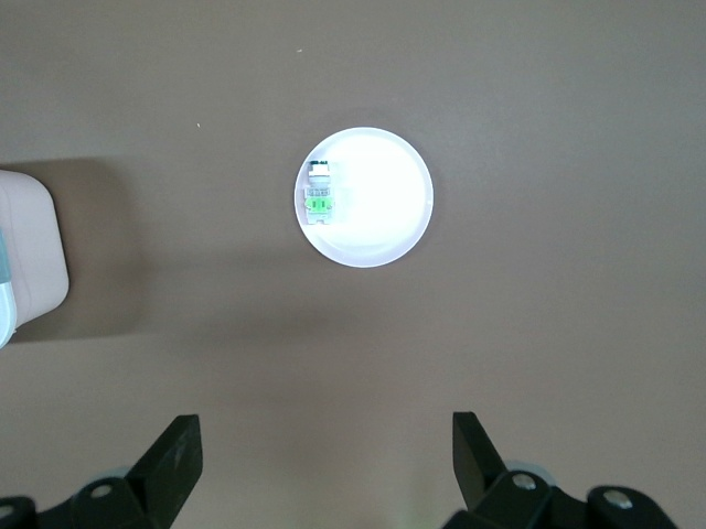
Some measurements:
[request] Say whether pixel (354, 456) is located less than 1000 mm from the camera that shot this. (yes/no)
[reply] yes
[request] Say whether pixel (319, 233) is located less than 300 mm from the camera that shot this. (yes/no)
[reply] no
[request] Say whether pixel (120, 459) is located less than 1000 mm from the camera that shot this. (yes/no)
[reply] yes
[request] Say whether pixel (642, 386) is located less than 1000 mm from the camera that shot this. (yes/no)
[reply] yes
